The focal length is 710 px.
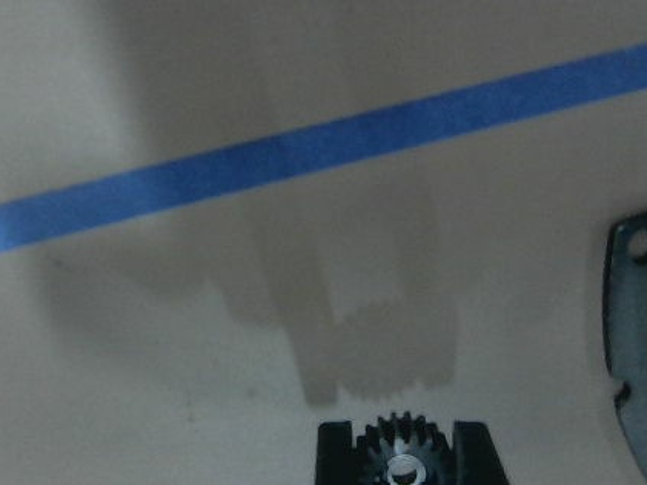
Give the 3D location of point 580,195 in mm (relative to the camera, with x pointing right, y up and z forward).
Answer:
(58, 11, 158)

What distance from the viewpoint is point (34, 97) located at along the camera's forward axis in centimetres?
13.7

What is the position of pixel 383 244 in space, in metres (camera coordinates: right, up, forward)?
(0.013, 0.000, 0.157)

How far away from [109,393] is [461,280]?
84 mm

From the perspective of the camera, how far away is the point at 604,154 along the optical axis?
0.155 m

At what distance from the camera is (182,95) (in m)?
0.140

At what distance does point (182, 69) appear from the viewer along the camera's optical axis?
13.8 cm

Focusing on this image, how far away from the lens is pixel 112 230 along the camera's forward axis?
14.9 centimetres

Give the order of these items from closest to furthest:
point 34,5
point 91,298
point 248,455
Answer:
point 34,5, point 91,298, point 248,455

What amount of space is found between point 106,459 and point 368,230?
82 mm

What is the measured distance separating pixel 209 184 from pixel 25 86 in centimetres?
3.9

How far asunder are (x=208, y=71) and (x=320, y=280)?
0.051 m

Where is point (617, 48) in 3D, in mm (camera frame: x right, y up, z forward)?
(61, 41, 146)

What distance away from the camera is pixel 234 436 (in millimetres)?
173

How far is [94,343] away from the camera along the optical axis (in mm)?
159

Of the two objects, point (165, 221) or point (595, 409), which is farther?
point (595, 409)

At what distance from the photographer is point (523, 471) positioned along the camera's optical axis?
0.187 meters

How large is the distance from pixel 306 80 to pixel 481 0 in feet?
0.126

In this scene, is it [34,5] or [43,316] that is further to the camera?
[43,316]

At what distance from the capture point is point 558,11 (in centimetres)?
14.2

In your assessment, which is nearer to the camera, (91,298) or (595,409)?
(91,298)

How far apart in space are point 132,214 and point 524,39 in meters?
0.088

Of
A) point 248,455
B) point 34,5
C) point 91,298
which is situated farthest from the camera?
point 248,455
